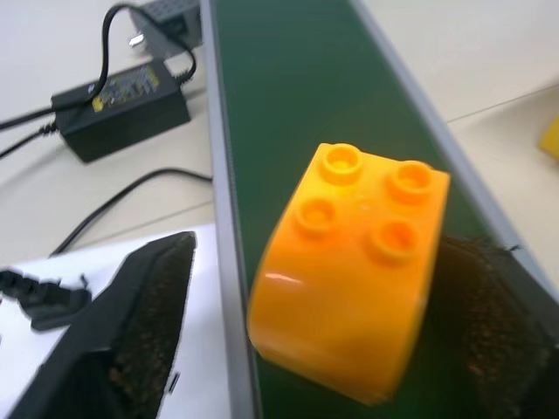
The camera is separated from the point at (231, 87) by 16.7 centimetres.
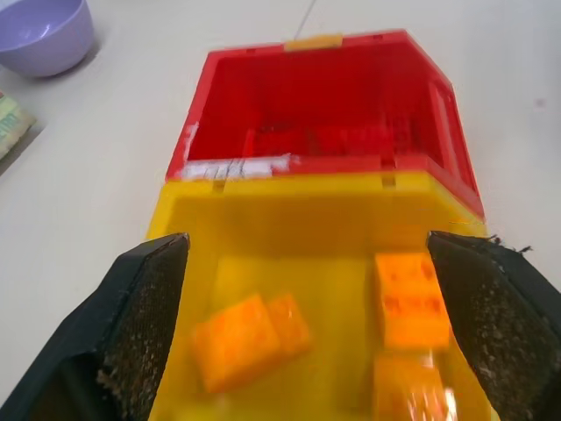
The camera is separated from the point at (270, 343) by 17.3 centimetres.
